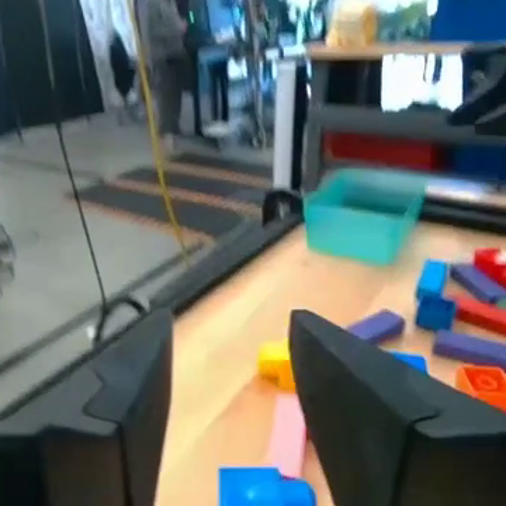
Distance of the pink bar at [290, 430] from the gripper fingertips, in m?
0.250 metres
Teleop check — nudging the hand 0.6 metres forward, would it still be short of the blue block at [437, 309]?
nope
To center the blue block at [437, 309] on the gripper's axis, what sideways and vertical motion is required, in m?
right 0.232 metres, then down 0.142 metres
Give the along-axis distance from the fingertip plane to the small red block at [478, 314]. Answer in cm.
30.4 centimetres
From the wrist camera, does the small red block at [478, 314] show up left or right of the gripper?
right
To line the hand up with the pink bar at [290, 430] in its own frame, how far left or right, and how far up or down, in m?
right 0.064 metres, then down 0.173 metres
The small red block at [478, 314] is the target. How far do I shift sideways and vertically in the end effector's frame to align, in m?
right 0.276 metres, then down 0.149 metres
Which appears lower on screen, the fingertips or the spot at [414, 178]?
the fingertips
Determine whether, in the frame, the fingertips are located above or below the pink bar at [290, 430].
above
